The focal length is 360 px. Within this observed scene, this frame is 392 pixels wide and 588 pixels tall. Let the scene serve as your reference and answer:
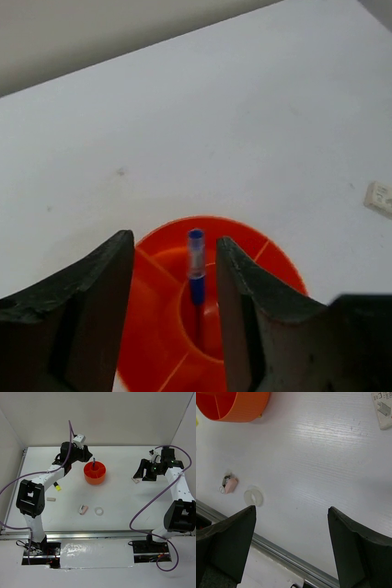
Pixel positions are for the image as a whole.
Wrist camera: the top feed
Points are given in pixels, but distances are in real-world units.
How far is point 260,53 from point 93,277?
485 mm

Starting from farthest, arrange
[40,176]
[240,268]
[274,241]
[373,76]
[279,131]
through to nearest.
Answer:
[373,76] > [279,131] > [274,241] > [40,176] > [240,268]

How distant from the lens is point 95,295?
90 mm

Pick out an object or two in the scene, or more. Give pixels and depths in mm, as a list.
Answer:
- organizer (168,336): 235 mm
- pen (196,262): 221 mm

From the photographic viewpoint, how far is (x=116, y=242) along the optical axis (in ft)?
0.424

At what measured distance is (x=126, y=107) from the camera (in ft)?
1.379

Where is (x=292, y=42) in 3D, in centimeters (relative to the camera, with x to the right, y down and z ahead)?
(14.2, -22.7, 53.6)

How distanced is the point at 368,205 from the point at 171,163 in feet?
0.787

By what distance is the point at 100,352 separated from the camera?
0.097 m

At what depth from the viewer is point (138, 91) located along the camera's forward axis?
0.434 metres

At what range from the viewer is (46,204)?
13.76 inches

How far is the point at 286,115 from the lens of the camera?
0.471 m

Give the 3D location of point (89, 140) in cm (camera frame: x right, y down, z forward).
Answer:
(-11.6, -6.1, 39.1)

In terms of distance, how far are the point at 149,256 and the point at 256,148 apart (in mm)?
229

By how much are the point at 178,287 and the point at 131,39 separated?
352 millimetres

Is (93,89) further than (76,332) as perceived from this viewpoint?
Yes

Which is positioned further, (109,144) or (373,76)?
(373,76)

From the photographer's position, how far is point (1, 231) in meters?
0.329
